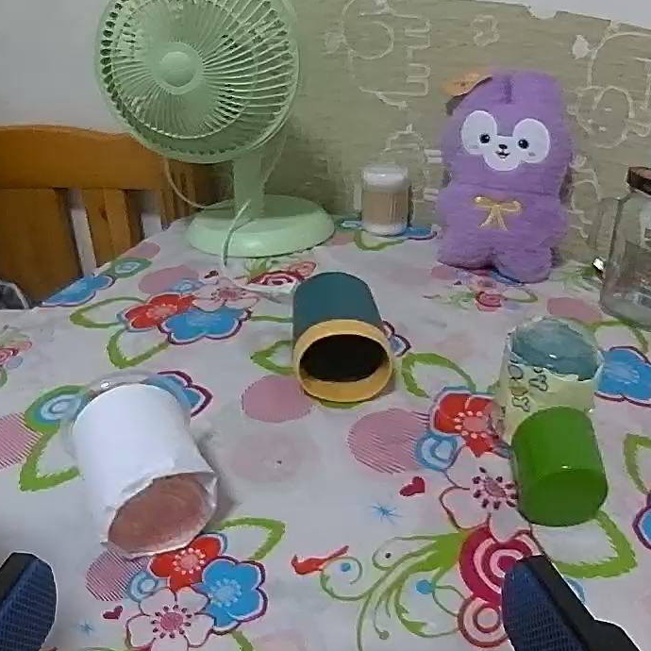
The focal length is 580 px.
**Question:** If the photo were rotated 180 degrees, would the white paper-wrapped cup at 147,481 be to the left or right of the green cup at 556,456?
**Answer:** right

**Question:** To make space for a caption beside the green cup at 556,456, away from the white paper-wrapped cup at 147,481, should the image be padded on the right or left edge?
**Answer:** right

